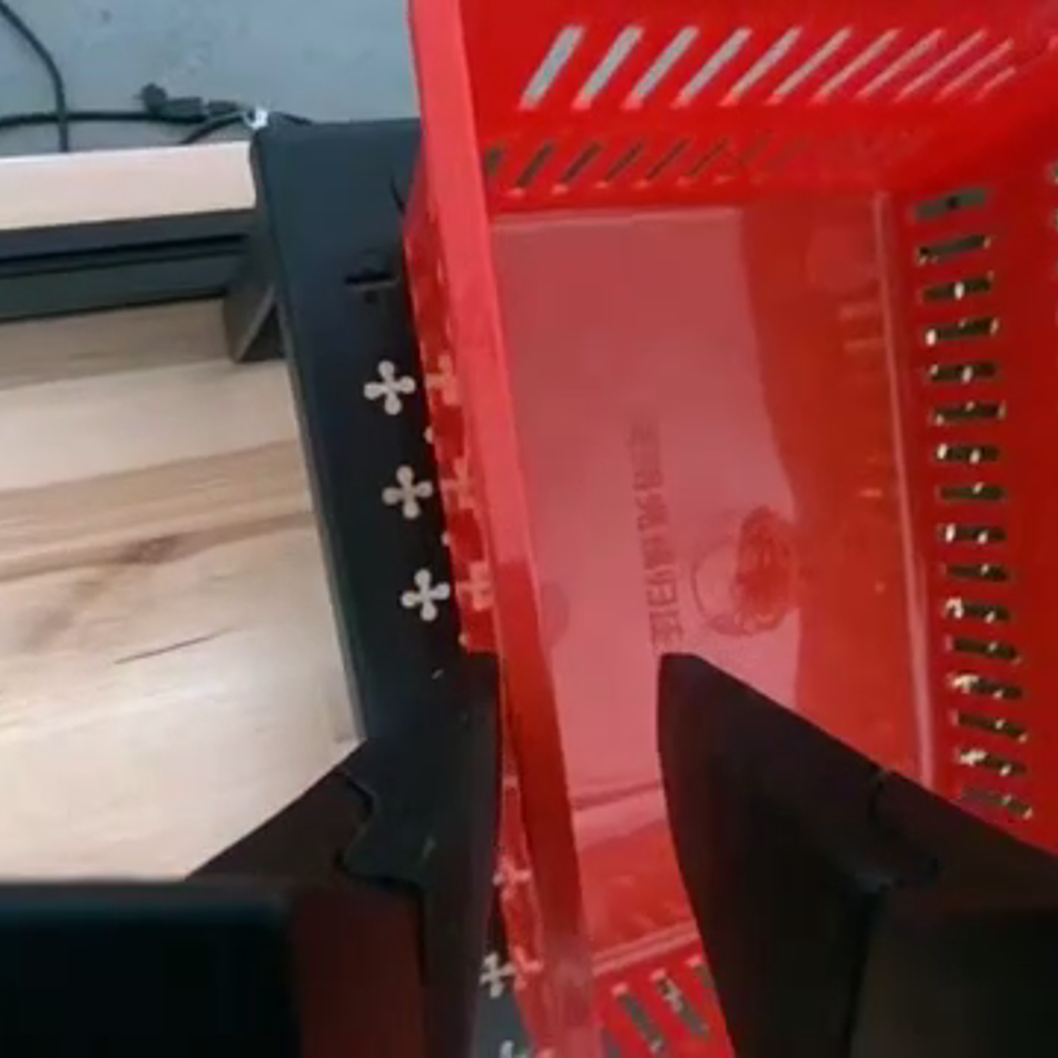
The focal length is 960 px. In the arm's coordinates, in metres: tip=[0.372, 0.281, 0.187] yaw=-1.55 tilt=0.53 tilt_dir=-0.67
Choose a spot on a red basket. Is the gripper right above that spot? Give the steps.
Red basket: at (839, 245)
Going straight down, the gripper lands at: (322, 632)
Error right in the image: about 0.072 m
Error up in the image: about 0.076 m
Image right, in the arm's axes = (cos(yaw), sin(yaw)) = (cos(-1.55), sin(-1.55)) = (0.021, -1.000)
Image up, in the arm's axes = (-sin(yaw), cos(yaw)) = (1.000, 0.021)
Move = error right * image right + error up * image up = 0.072 * (0.021, -1.000) + 0.076 * (1.000, 0.021) = (0.078, -0.070) m
Target = tip + move = (0.372, 0.281) + (0.078, -0.070) = (0.450, 0.211) m
Distance to move = sqrt(0.078^2 + (-0.070)^2) = 0.105 m
Lined up (within 0.02 m)? 0.105 >= 0.02, so no
